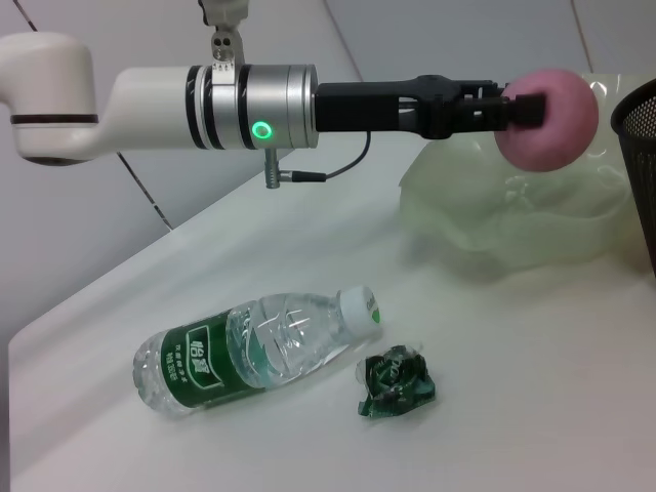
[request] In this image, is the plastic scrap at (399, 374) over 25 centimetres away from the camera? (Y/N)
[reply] Y
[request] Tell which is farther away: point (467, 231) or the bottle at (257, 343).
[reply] Point (467, 231), by depth.
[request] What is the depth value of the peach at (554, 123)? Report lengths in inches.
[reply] About 14.7 inches from the camera.
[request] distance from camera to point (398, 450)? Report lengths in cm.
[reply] Depth: 33.8 centimetres.
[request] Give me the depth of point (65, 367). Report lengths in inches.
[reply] I'd say 24.7 inches.
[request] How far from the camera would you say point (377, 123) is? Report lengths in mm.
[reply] Around 397 millimetres.
